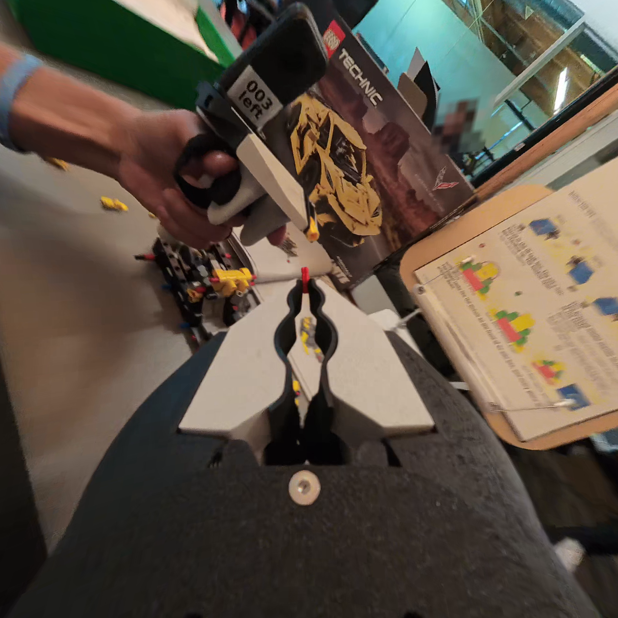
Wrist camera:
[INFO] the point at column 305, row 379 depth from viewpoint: 0.343 meters
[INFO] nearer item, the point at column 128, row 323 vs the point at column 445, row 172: the point at column 128, row 323
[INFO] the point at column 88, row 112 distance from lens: 0.204 meters
